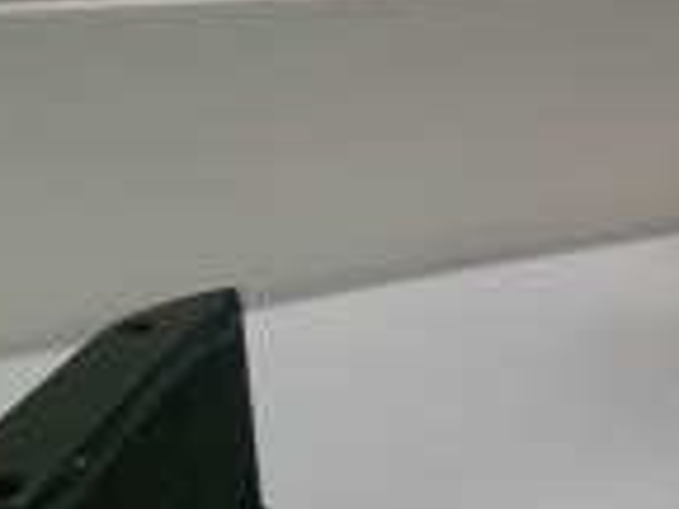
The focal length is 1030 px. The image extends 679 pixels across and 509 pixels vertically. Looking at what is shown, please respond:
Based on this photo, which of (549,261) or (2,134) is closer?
(2,134)

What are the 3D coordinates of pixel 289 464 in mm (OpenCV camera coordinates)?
(-11, 49, 241)

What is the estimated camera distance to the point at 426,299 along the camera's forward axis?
0.963 feet

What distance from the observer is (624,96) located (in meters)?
0.300

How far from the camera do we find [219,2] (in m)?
0.253

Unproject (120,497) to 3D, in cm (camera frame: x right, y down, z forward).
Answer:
(-1.6, 1.8, 7.9)

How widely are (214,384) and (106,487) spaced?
21 millimetres

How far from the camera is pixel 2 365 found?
0.876 feet

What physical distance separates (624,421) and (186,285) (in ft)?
0.392

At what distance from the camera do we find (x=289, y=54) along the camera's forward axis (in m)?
0.263

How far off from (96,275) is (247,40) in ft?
0.228

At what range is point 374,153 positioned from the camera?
282mm

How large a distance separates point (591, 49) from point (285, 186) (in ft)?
0.312

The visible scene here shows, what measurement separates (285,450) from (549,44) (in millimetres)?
132

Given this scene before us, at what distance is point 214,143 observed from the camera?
26.7cm

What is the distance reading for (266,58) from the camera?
0.262 meters

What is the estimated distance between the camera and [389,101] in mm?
277

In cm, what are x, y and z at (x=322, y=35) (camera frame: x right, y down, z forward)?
(-0.3, -5.4, 26.3)
